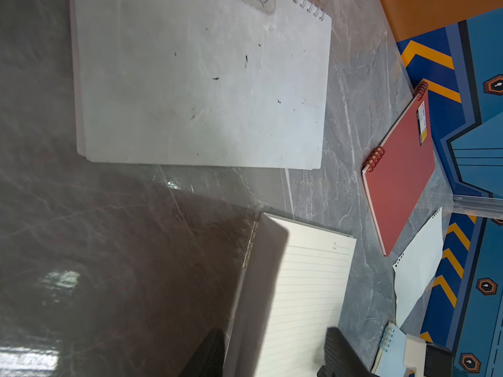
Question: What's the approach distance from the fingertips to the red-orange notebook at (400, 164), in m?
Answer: Estimated 0.350 metres.

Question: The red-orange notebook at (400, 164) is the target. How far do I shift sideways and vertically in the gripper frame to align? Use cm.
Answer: The gripper should go 22.0 centimetres right and 4.7 centimetres down.

